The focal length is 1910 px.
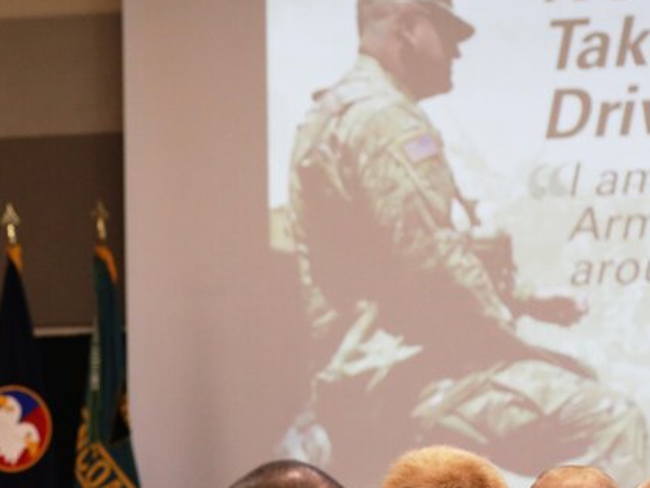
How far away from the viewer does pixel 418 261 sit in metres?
8.66

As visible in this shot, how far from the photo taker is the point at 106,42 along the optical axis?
9.39 m

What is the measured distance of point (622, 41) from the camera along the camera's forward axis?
8.59 meters

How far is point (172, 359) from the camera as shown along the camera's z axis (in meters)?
8.87

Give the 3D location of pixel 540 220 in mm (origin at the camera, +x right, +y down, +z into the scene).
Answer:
(945, -100, 8556)

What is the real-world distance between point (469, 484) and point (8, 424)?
6157mm

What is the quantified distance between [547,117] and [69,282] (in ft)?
8.09

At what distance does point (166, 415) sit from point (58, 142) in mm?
1519

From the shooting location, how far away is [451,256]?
340 inches

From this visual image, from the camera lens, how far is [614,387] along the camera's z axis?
27.5ft

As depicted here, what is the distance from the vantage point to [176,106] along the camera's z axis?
8.96 meters

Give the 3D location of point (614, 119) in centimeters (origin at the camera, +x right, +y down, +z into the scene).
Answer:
(127, -54, 857)

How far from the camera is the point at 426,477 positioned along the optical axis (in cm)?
298

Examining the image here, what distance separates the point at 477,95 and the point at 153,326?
1.82 m

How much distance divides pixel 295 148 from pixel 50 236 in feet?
4.53

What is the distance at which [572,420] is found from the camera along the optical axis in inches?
331

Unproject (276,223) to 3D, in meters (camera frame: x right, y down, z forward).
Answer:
(-0.22, -0.09, 8.83)

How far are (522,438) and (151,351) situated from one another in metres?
1.77
